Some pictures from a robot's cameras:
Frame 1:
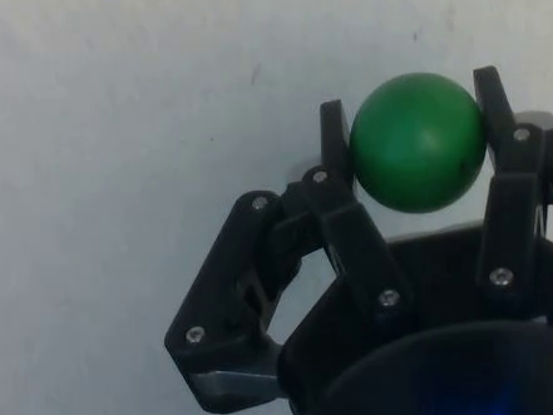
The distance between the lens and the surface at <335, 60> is 37.6 centimeters.
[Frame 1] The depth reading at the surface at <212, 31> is 37.6 centimeters.
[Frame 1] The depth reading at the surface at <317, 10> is 36.5 centimeters.
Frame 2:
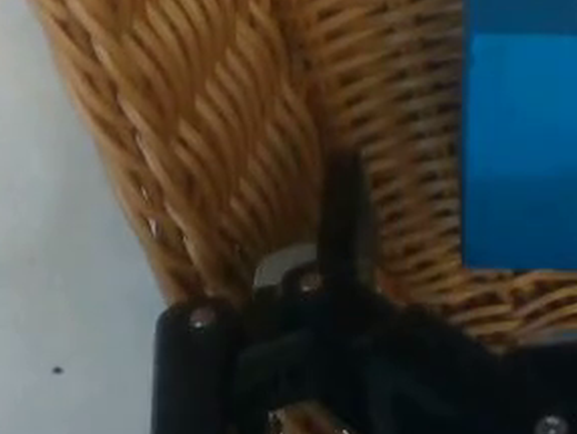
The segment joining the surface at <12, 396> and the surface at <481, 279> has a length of 14.3 centimeters.
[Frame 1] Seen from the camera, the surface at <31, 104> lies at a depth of 40.9 centimeters.
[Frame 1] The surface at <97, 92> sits 40.1 centimeters from the camera.
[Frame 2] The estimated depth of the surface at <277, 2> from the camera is 28.0 centimeters.
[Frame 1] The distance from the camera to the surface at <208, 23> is 37.4 centimeters.
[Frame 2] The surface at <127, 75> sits 23.6 centimeters from the camera.
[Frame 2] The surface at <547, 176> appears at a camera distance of 23.4 centimeters.
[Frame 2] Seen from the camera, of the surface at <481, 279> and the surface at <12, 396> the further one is the surface at <12, 396>.
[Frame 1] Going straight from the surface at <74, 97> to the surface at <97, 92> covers 1.3 centimeters.
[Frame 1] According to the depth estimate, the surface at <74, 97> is 40.4 centimeters from the camera.
